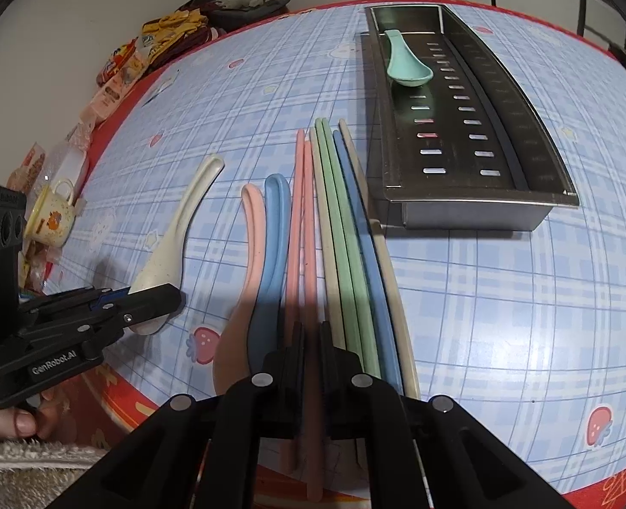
Q: How much further from the lens than the tray located at (475, 200) is the pink chopstick located at (310, 234)?
A: 4.0 inches
B: 2.5 inches
C: 1.5 inches
A: B
Q: Roughly how far is the tray located at (475, 200) from the pink chopstick located at (310, 234) in the actual scene?
A: 7.1 inches
B: 3.6 inches
A: B
Q: How far off is the point at (319, 316) from whoever took this picture?
A: 1.4 inches
B: 5.3 inches
C: 2.7 inches
A: B
Q: Please estimate how far the point at (319, 316) lies from the point at (494, 245).
A: 4.0 inches
B: 6.8 inches
A: A
